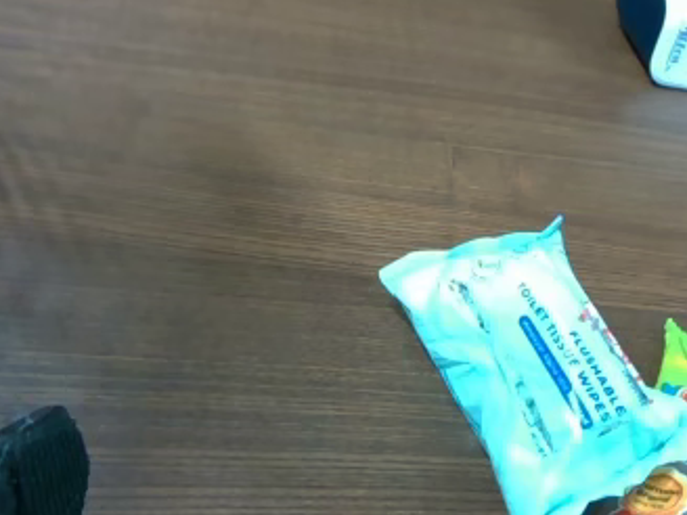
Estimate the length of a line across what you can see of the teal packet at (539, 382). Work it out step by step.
Actual size ≈ 11.1 cm
Edge pixels: (442, 251), (620, 492)
Size in the image = √((620 − 442)² + (492 − 251)²) = 300 px
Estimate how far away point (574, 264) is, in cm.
33.8
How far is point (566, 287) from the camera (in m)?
0.252
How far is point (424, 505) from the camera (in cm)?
23.4
